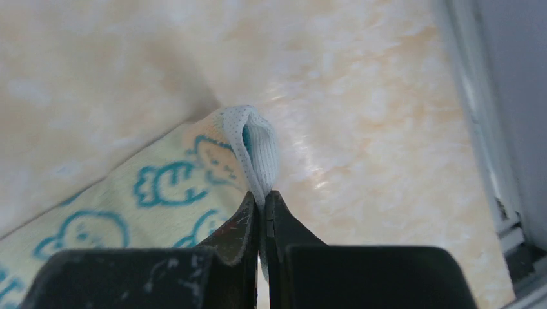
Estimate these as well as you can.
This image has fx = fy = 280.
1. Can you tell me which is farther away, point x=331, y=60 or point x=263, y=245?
point x=331, y=60
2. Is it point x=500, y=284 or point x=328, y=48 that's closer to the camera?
point x=328, y=48
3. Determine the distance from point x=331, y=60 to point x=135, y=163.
approx. 169 mm
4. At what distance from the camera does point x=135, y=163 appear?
approx. 207 mm
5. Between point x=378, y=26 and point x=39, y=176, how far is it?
approx. 278 mm
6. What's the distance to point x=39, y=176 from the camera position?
approx. 198 mm
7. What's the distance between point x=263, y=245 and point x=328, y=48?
approx. 167 mm
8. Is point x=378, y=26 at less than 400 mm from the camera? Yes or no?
yes
